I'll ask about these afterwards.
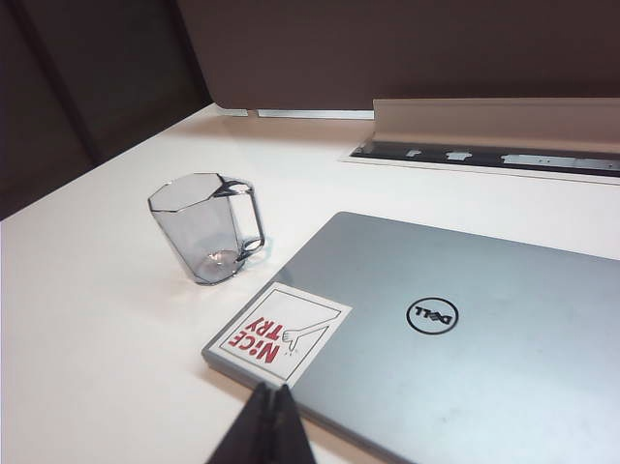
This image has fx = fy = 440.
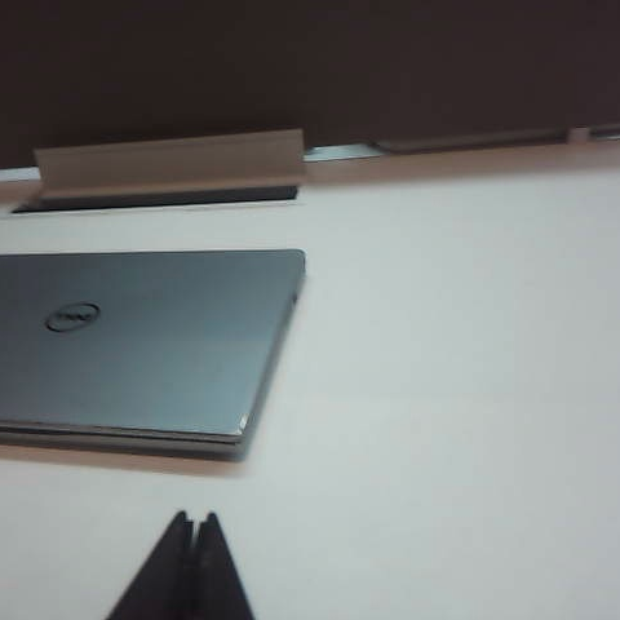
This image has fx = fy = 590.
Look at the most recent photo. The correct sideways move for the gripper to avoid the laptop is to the right.
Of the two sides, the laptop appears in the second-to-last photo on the right.
